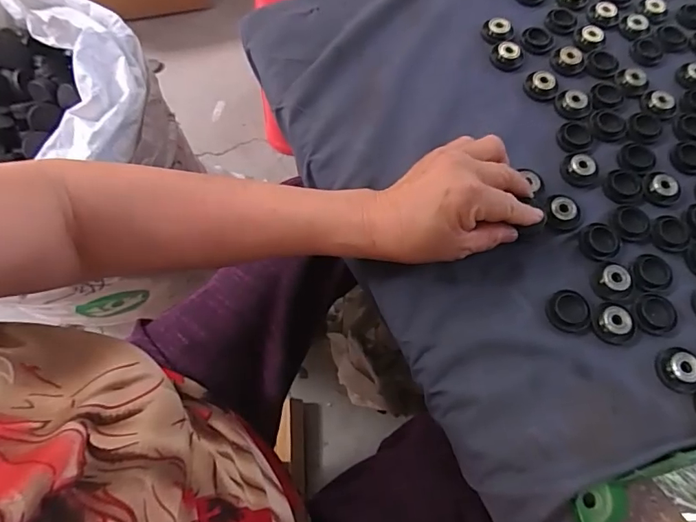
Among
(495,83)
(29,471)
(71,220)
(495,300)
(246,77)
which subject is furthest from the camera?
(246,77)

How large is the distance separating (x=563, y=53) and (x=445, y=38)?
118mm

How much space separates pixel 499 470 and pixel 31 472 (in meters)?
0.256

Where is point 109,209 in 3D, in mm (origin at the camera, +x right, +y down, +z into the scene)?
(-150, -33, 318)

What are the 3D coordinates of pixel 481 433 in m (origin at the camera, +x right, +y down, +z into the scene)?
(0.092, 0.119, 0.321)

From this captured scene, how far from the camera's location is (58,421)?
0.713 ft

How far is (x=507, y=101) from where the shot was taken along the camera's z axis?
0.441 metres

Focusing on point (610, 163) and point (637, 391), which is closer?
point (637, 391)

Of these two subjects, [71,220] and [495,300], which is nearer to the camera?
[71,220]

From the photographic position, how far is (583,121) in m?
0.424

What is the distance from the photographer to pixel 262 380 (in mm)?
474

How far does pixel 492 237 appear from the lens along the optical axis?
351 mm

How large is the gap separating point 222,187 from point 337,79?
0.608ft

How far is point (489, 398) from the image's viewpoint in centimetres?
32.9

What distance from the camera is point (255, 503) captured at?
30.4 centimetres

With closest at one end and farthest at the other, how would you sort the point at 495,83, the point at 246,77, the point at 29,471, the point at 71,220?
the point at 29,471
the point at 71,220
the point at 495,83
the point at 246,77

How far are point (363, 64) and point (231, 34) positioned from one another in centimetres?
84.3

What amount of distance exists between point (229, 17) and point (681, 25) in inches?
41.34

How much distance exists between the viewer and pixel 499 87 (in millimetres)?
449

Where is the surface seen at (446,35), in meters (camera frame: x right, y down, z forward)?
(0.101, -0.228, 0.473)

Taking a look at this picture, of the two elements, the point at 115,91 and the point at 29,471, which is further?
the point at 115,91

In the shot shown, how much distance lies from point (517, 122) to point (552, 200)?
0.298ft

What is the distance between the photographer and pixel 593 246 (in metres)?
0.372
